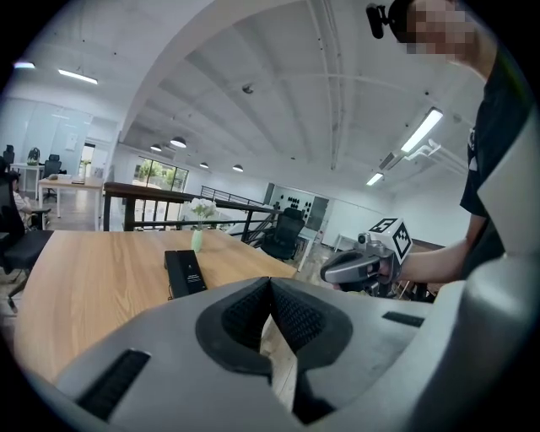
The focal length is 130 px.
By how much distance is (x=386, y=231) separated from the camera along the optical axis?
192 millimetres

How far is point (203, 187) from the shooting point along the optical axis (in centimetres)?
648.5

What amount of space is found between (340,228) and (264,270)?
531.2cm

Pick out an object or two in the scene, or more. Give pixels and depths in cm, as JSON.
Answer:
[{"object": "telephone", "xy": [185, 272], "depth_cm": 38.0}]

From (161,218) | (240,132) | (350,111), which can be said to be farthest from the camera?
(161,218)

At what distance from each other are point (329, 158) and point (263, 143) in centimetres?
264.3

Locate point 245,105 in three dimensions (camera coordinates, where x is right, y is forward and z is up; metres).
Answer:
(-0.643, 2.841, 3.025)

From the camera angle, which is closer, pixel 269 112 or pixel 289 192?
pixel 269 112

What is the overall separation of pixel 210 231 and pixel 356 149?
4.311 metres

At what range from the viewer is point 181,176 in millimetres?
6085

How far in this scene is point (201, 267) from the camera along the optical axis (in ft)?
1.770

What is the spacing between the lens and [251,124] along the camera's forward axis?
3641 mm

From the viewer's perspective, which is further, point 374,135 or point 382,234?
point 374,135

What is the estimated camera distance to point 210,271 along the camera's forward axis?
53.5 centimetres

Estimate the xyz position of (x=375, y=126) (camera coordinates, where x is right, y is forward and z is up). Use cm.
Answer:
(237.2, 199.5, 197.8)

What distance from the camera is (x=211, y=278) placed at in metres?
0.488

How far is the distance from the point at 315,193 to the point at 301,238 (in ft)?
11.878

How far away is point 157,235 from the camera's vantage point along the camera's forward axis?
625 mm
